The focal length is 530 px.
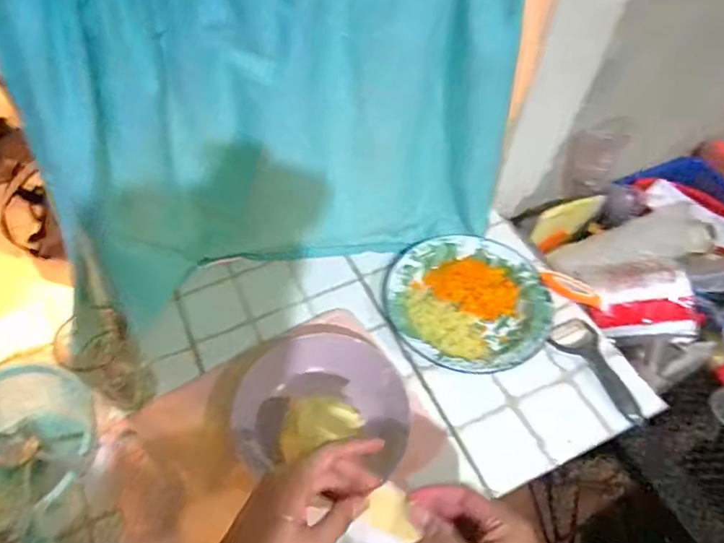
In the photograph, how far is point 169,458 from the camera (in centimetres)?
59.5

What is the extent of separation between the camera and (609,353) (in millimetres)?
673

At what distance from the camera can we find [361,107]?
56.0 centimetres

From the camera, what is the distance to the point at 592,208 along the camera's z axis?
869 mm

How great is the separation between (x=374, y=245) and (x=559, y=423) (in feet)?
1.100

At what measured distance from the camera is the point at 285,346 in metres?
0.627

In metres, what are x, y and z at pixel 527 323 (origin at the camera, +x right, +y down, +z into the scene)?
(0.219, 0.069, 0.712)

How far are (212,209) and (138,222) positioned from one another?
91 millimetres

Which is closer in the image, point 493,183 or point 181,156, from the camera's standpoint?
point 181,156

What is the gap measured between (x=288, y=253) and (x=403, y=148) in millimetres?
230

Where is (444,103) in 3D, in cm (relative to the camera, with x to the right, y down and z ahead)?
(9.2, -18.9, 59.7)

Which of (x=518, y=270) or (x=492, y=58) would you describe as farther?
(x=518, y=270)

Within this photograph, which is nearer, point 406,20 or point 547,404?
point 406,20

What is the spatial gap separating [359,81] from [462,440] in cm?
42.1

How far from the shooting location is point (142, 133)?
18.75 inches

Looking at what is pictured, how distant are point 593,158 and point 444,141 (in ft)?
1.055

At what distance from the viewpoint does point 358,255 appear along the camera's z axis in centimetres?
77.7

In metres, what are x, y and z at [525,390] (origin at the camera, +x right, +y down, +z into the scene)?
(0.202, 0.148, 0.666)

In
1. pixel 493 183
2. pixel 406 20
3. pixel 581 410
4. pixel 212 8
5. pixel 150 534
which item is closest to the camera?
pixel 212 8

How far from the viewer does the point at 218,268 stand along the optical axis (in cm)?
74.3

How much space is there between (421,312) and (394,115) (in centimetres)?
26.0

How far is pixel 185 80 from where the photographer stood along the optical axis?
46.1 cm

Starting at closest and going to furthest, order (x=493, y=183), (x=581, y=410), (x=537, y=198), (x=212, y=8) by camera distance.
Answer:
(x=212, y=8), (x=581, y=410), (x=493, y=183), (x=537, y=198)
